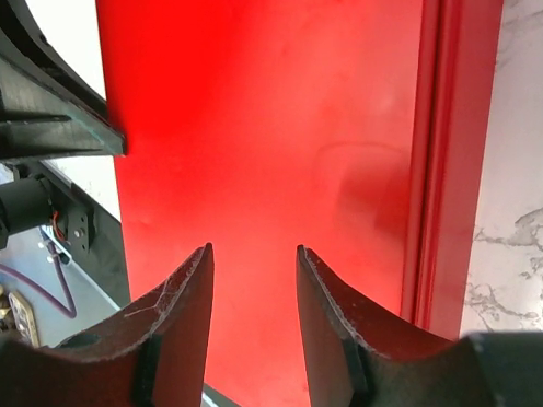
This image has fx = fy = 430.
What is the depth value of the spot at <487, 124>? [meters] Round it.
0.19 meters

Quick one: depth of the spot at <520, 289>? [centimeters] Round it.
21 centimeters

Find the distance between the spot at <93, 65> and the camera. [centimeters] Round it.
40 centimeters

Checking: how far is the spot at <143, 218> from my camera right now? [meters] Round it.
0.27 meters

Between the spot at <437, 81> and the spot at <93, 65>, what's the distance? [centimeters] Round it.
35 centimeters

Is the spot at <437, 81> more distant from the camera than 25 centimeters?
no

